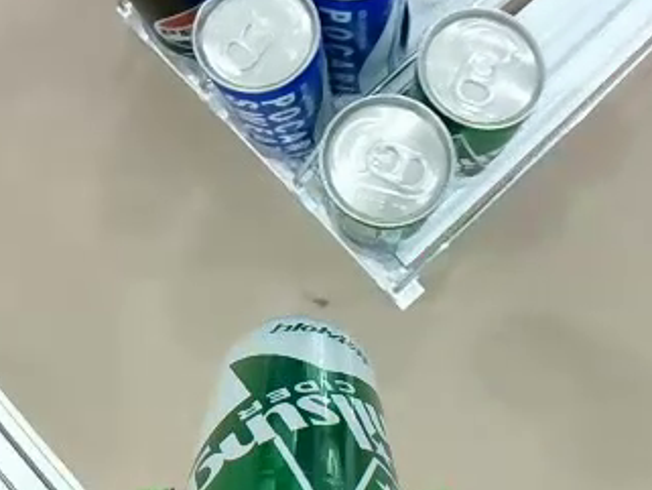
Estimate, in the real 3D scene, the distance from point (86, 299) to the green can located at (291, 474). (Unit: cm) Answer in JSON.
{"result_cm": 33.5}

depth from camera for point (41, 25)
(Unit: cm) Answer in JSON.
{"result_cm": 44.6}

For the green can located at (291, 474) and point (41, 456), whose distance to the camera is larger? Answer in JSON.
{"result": "point (41, 456)"}

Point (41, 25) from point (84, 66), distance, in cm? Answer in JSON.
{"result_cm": 4.7}

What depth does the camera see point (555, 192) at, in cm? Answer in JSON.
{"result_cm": 41.6}

